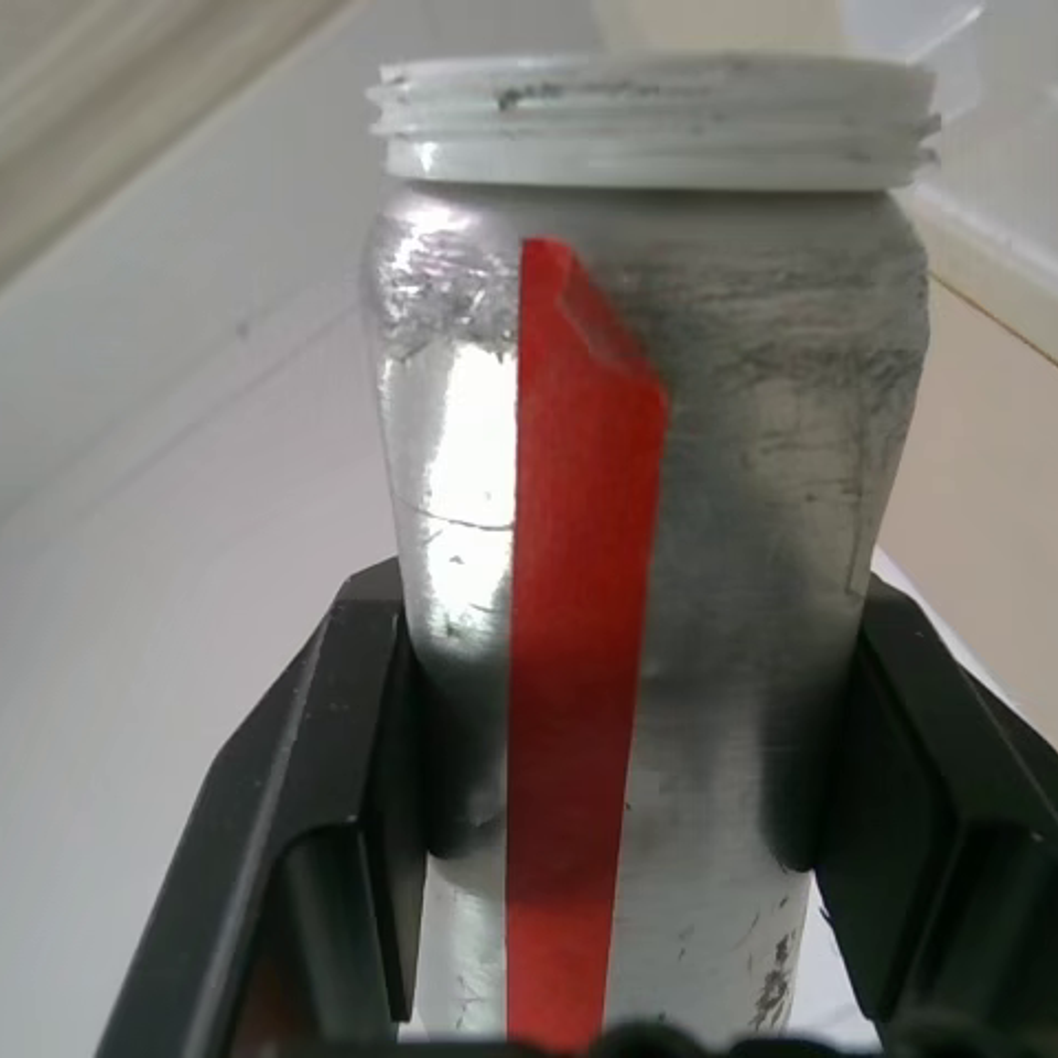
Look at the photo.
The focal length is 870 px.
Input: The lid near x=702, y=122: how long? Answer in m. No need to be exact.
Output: 0.04
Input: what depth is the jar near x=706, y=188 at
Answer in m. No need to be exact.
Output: 0.06
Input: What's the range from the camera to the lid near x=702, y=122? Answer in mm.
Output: 55
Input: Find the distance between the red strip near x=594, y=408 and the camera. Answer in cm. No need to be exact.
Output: 6
